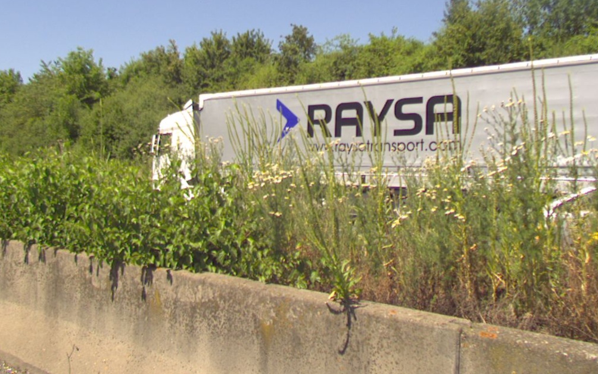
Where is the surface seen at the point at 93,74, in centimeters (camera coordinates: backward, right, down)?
(-5236, -1877, -997)

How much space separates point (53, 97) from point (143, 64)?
1264cm

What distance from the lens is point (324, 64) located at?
33.0 metres

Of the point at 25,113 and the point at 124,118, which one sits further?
the point at 25,113

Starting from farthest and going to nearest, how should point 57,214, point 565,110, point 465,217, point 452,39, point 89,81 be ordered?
point 89,81, point 452,39, point 57,214, point 465,217, point 565,110

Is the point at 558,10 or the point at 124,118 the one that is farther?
the point at 124,118

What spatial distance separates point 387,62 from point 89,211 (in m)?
29.5

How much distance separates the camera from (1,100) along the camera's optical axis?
60024 mm

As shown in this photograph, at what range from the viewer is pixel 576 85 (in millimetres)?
2873

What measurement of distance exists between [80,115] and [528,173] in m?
51.8

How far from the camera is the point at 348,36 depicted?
3607 centimetres

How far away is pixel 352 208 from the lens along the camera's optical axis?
367 cm

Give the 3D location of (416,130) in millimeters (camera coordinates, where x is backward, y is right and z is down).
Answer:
(-15576, 2999, -1448)

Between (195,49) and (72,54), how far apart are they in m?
14.8

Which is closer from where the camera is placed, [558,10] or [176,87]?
[558,10]

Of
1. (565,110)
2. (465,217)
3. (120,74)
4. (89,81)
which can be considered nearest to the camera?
(565,110)

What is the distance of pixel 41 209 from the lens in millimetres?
4166

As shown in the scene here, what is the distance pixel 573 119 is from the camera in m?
2.75

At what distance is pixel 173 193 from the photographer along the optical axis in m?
3.69

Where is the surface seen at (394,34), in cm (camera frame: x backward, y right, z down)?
(-3848, 614, -963)

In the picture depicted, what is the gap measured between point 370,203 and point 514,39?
26.9 metres

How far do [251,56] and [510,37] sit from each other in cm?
1780

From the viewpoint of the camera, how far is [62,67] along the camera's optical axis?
52901mm
